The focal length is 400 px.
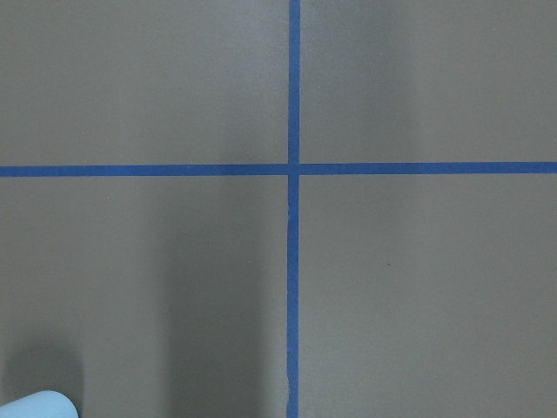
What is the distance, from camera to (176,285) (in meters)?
0.361

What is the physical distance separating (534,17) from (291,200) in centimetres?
26.3

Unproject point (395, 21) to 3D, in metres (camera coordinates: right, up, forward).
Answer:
(0.103, 0.164, 0.354)

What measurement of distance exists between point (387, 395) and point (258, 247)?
0.169m

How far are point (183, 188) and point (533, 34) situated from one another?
1.098ft

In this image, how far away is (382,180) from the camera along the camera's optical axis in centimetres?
35.1

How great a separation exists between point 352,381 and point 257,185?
19.0cm

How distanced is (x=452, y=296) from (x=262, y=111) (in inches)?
9.11

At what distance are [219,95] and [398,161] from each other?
17.0cm

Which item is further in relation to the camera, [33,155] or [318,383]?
[33,155]

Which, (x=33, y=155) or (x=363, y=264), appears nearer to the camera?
(x=363, y=264)

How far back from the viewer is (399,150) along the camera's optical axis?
350 millimetres

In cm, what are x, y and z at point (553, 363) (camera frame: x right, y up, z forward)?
(23.2, -13.1, 33.6)

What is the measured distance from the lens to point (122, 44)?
37.2 cm

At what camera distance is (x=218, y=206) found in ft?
1.183

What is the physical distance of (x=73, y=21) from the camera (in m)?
0.376

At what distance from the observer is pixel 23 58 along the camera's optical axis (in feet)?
1.242

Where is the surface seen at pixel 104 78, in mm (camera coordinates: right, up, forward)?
(-161, 119, 372)

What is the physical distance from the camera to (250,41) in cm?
36.3

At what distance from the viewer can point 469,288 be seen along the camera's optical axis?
343mm

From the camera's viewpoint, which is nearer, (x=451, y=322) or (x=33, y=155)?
(x=451, y=322)
